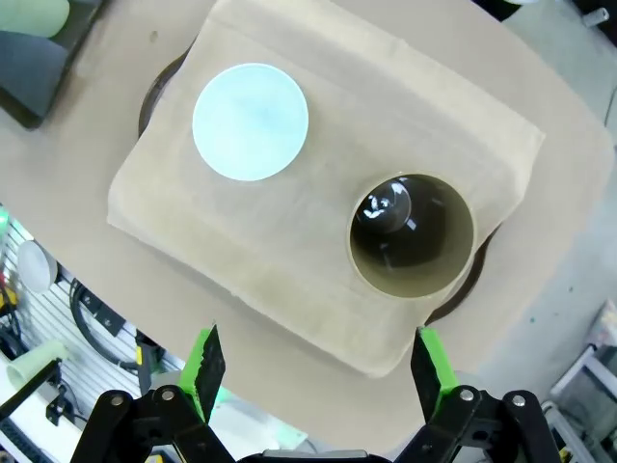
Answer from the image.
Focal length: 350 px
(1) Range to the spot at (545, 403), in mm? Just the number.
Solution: 1397
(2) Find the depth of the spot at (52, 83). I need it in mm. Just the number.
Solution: 370
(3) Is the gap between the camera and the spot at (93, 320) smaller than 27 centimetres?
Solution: No.
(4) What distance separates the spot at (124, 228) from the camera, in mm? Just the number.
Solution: 414
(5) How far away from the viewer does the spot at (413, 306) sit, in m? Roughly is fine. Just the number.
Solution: 0.39
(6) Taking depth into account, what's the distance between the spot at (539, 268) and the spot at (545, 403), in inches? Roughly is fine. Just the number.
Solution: 64
